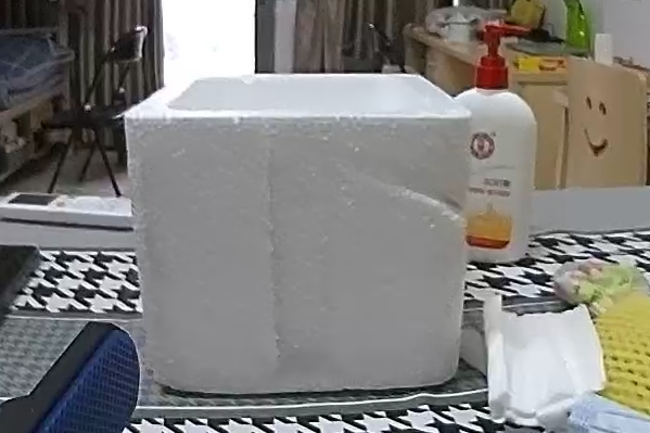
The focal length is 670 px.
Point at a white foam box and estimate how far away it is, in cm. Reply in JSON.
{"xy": [297, 232], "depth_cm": 33.8}
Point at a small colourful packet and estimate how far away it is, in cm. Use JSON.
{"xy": [598, 280], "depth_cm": 46.1}
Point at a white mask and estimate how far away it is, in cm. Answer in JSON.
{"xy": [536, 363], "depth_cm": 36.3}
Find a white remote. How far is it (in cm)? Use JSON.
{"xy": [59, 209], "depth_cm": 58.7}
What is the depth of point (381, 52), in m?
3.559
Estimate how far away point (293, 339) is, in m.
0.351
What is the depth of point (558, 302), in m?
0.495
